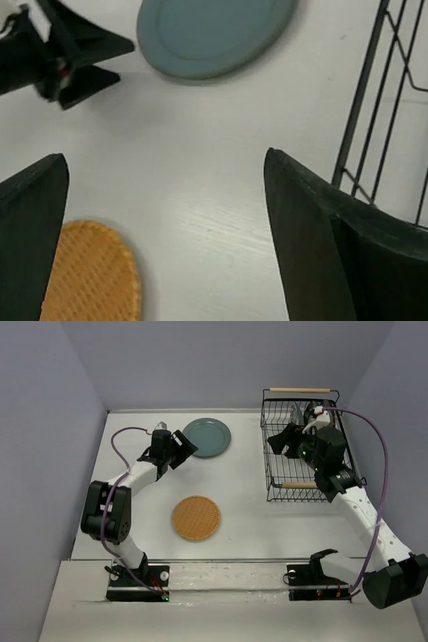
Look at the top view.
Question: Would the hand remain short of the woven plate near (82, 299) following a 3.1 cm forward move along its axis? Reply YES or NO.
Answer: YES

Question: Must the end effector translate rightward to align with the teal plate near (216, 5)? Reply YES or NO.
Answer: YES

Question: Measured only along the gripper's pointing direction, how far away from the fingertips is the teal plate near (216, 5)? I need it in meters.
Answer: 0.376 m

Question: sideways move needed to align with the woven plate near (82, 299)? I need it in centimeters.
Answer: 9.8 cm left

